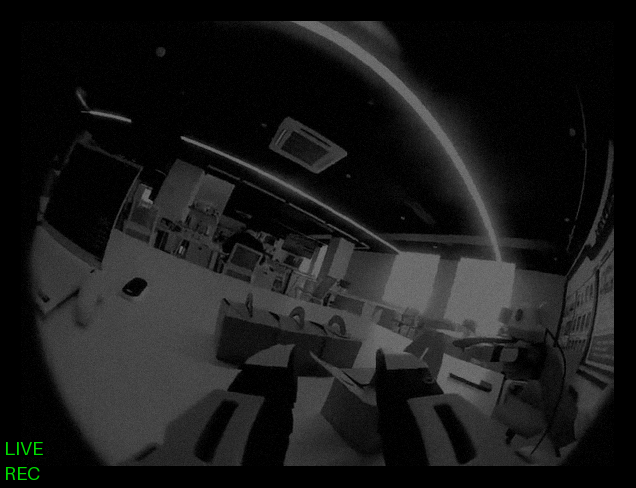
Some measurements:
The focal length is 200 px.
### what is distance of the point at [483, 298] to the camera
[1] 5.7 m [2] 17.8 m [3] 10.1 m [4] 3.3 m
[4] 3.3 m

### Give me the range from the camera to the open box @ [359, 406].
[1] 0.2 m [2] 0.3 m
[1] 0.2 m

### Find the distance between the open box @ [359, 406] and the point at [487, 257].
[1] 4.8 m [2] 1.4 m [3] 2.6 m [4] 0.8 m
[1] 4.8 m

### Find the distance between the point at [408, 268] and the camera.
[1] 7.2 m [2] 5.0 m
[2] 5.0 m

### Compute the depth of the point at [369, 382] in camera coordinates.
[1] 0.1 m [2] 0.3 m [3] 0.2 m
[3] 0.2 m

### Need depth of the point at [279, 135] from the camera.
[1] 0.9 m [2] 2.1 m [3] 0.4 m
[2] 2.1 m

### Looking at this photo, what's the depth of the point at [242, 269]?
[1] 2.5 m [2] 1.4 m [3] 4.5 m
[1] 2.5 m

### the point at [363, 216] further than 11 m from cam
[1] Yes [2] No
[2] No

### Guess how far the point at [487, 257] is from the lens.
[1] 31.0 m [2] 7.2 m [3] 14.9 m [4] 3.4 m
[4] 3.4 m

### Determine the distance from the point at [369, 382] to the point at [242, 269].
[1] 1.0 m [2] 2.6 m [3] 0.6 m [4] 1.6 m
[2] 2.6 m

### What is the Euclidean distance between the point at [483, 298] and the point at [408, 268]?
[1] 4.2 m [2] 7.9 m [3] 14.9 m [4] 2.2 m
[4] 2.2 m

